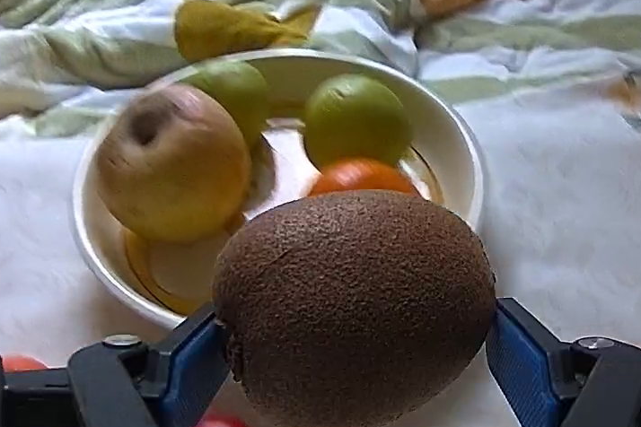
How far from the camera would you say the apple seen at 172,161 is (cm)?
26.6 centimeters

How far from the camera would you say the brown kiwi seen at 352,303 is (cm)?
11.5 centimeters

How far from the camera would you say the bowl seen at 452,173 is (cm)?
32.0 centimeters

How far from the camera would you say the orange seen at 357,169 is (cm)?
27.8 centimeters

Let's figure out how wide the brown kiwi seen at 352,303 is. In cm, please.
5.1 centimeters

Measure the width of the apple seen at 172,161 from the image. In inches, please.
2.6 inches

